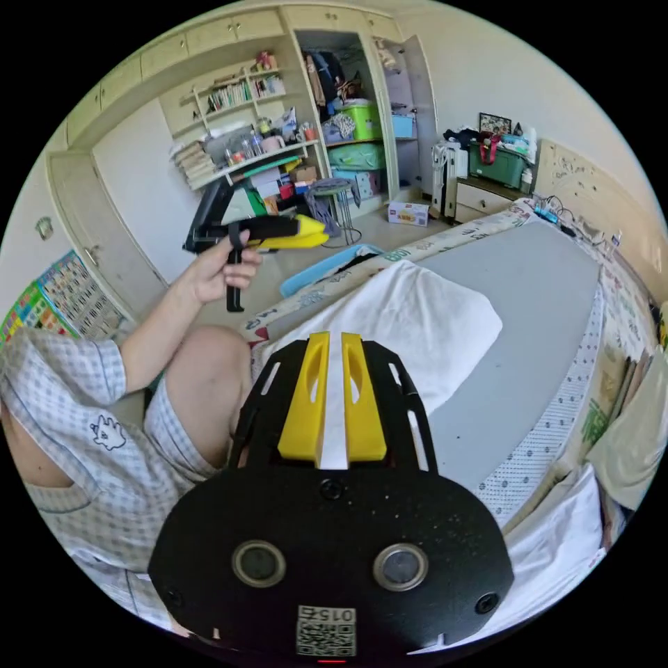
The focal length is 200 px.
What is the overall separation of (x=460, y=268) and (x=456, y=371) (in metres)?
0.422

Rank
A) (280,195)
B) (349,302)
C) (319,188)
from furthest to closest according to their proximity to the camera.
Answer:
(280,195)
(319,188)
(349,302)

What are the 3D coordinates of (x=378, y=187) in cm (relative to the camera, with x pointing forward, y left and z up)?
(216.2, -56.1, 209.9)

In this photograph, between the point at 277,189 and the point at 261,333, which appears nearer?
the point at 261,333

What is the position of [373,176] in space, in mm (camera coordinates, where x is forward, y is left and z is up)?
(2021, -469, 2170)

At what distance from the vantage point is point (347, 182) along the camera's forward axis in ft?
4.650

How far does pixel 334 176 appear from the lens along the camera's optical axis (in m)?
1.842

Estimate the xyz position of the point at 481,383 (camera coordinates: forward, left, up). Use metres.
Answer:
(0.312, -0.272, -0.076)

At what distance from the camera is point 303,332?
1.446 ft

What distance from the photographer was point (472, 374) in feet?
1.066

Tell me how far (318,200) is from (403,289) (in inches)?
73.11

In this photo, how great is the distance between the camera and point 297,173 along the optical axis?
1665mm

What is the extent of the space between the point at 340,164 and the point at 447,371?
253.5 centimetres

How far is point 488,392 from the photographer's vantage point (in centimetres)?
30.0

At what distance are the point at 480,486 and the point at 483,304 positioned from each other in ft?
1.031

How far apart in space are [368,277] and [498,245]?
601 millimetres

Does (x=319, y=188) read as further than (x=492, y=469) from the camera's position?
Yes

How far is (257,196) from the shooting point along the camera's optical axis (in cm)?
179.9

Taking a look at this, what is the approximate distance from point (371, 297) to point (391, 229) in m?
1.893

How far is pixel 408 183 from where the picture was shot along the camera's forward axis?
2275mm

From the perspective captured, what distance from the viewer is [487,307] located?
30.0 cm

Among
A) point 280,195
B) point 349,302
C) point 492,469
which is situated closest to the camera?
point 492,469

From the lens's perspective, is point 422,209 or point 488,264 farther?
point 422,209
